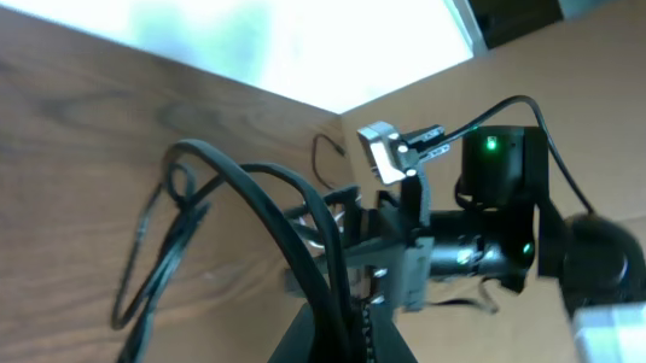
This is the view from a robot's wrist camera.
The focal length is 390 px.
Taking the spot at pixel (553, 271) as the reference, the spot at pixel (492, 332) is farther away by 21 in.
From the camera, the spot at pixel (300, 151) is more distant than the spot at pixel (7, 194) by 18 in.
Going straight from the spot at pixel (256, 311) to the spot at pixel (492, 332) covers 21 in.
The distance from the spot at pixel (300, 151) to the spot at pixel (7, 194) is 20 in.
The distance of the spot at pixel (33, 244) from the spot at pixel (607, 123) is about 35 in.
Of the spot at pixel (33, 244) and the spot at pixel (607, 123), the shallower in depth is the spot at pixel (33, 244).
